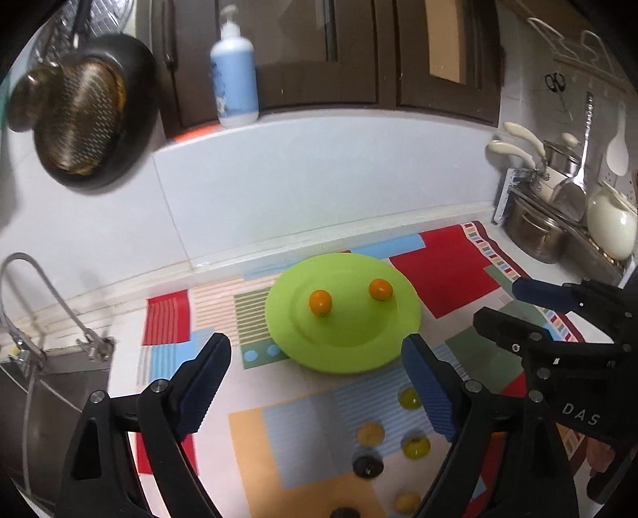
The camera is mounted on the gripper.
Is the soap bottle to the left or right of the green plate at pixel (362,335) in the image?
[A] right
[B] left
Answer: B
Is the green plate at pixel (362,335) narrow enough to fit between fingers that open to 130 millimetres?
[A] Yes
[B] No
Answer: B
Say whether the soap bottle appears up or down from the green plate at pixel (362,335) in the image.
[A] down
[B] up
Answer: B
